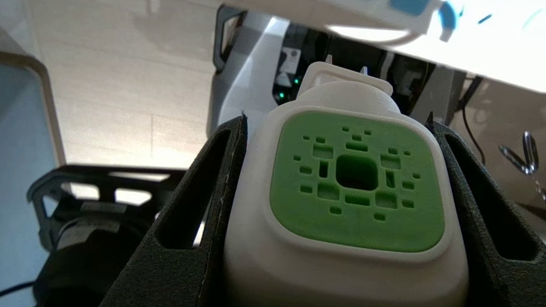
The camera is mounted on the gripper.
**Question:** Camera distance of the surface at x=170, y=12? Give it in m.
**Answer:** 1.108

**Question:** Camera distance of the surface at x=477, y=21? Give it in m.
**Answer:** 0.185

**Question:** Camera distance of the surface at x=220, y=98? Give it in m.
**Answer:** 0.944

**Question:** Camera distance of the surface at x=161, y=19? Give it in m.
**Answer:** 1.125

